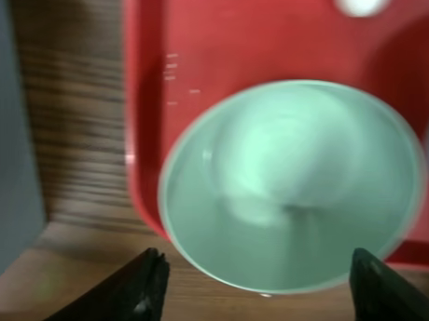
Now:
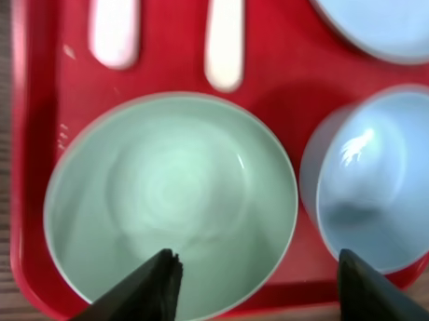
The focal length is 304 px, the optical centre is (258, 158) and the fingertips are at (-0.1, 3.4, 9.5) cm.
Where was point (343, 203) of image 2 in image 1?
out of view
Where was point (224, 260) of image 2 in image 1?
[320, 229]
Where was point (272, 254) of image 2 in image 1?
[382, 229]
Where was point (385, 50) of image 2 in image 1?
out of view
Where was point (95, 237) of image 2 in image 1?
[197, 196]
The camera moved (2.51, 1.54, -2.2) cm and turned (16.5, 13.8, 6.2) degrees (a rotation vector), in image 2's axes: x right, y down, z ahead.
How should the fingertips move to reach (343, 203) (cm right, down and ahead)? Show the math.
Match in image 1: out of view, so can't triangulate
Depth by eye ≈ 22.6 cm
Right of the camera = (x − centre x) × depth ÷ focal length = (343 − 258) × 22.6 ÷ 304 = 6.3 cm
Down from the camera = (y − centre y) × depth ÷ focal length = (203 − 158) × 22.6 ÷ 304 = 3.3 cm
Offset = (right, down, depth) − fingertips = (6.3, 3.3, 22.6) − (-0.1, 3.4, 9.5) = (6.4, -0.1, 13.1) cm
Between the fingers? no
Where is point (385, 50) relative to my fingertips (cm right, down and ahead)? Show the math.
Match in image 1: out of view, so can't triangulate
Depth by eye ≈ 20.4 cm
Right of the camera = (x − centre x) × depth ÷ focal length = (385 − 258) × 20.4 ÷ 304 = 8.5 cm
Down from the camera = (y − centre y) × depth ÷ focal length = (50 − 158) × 20.4 ÷ 304 = -7.2 cm
Offset = (right, down, depth) − fingertips = (8.5, -7.2, 20.4) − (-0.1, 3.4, 9.5) = (8.6, -10.6, 10.9) cm
Between the fingers? no
